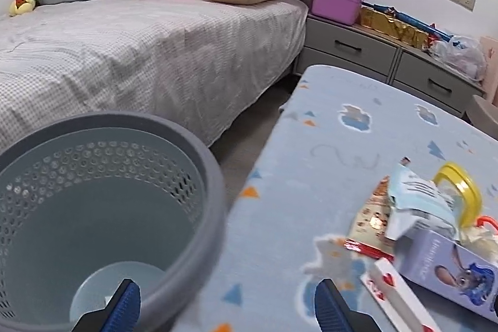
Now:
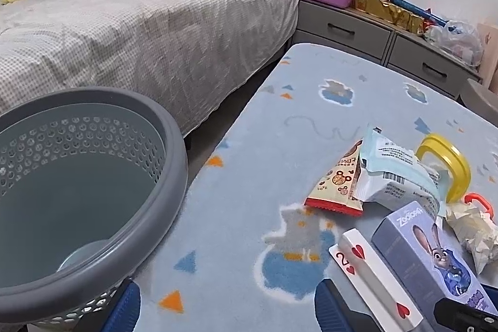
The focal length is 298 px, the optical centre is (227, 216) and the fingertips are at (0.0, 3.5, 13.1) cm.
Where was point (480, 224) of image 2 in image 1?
[492, 245]
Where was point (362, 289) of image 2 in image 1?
[391, 313]
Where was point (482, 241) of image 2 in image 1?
[495, 261]
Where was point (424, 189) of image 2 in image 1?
[445, 221]
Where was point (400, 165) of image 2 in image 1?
[424, 199]
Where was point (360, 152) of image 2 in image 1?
[388, 189]
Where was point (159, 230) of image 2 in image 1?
[207, 264]
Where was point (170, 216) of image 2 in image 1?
[216, 249]
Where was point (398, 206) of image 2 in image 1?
[422, 236]
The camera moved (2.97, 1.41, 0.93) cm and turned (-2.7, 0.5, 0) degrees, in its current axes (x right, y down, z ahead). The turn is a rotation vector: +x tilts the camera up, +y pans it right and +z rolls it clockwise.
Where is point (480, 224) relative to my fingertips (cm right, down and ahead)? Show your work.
In image 1: (492, 245)
Lens distortion: too large to triangulate
Depth ≈ 20.6 cm
Right of the camera ≈ 24.1 cm
Down from the camera ≈ 0.8 cm
From the fingertips = (right, down, depth) - fingertips = (24.1, 0.8, 20.6) - (0.0, 3.5, 13.1) = (24.1, -2.7, 7.5) cm
Would closing now pinch that exact spot? no
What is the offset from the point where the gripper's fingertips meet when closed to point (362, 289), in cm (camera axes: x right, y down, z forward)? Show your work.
In image 1: (391, 313)
Lens distortion: too large to triangulate
Depth ≈ 19.1 cm
Right of the camera ≈ 9.6 cm
Down from the camera ≈ 5.2 cm
From the fingertips = (right, down, depth) - fingertips = (9.6, 5.2, 19.1) - (0.0, 3.5, 13.1) = (9.6, 1.7, 6.0) cm
Would closing now pinch that exact spot? no
